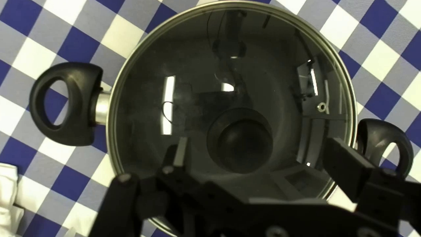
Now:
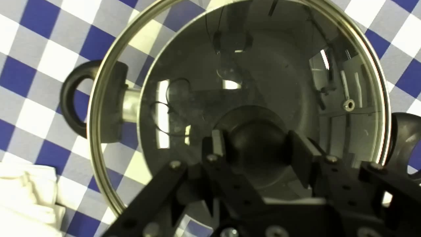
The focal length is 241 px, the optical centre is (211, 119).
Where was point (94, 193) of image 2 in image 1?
[57, 195]
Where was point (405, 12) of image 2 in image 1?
[375, 37]
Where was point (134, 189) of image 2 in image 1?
[100, 193]
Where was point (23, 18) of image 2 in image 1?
[2, 14]
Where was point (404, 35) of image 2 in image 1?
[374, 59]
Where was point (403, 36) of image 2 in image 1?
[373, 60]
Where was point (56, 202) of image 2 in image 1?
[14, 203]
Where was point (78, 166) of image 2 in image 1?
[43, 167]
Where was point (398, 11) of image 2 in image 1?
[369, 36]
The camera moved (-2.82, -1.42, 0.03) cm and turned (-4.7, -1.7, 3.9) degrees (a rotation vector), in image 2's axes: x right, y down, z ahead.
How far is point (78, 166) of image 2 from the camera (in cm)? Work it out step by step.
In image 1: (43, 167)
Lens distortion: small
Without the rotation = (43, 167) rotated by (4.7, 1.7, -3.9) degrees = (59, 157)
Shift in x = 59 - 78 = -19 px
Pixels from centre = 59 - 211 = -152 px
Depth = (focal length * move right - pixels from centre * move ahead) / shift = (241 * (-2.82) - (-152) * 0.03) / (-19) = (-679.62 - (-4.56)) / (-19) = -675.06 / (-19) = 35.5 cm
